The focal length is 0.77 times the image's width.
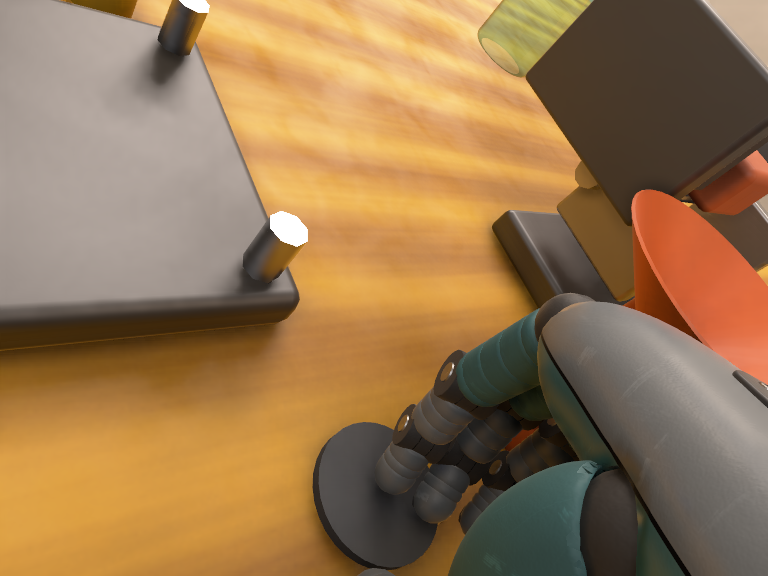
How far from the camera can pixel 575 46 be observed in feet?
0.90

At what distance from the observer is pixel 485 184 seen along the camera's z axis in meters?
0.38

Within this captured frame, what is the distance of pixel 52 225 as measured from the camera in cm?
16.7

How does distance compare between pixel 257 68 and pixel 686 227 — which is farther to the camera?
pixel 257 68

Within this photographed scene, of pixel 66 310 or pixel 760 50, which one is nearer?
pixel 66 310

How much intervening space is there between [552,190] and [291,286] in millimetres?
283

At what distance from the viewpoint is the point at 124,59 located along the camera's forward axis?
0.22 m

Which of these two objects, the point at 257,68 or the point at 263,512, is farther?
the point at 257,68

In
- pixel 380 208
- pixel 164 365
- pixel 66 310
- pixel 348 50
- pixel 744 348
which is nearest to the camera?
pixel 66 310

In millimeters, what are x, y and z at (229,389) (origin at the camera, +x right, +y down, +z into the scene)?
(-50, 33, 191)

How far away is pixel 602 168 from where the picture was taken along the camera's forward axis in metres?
0.27

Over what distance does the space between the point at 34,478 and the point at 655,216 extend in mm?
226

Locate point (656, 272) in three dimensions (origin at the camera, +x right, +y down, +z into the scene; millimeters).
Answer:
(85, -5, 187)

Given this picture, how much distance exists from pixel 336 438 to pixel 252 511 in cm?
3.7

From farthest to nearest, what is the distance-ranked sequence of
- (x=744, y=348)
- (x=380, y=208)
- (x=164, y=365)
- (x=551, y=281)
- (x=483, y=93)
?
(x=483, y=93) > (x=551, y=281) > (x=380, y=208) > (x=744, y=348) > (x=164, y=365)

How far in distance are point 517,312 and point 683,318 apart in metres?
0.14

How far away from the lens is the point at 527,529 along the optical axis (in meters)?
0.09

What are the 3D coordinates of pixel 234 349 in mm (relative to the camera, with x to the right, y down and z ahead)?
(-50, 21, 201)

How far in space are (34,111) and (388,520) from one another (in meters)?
0.17

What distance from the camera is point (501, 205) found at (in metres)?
0.37

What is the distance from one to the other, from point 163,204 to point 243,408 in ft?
0.23

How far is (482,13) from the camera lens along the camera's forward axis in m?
0.58

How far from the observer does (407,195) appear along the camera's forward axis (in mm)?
317
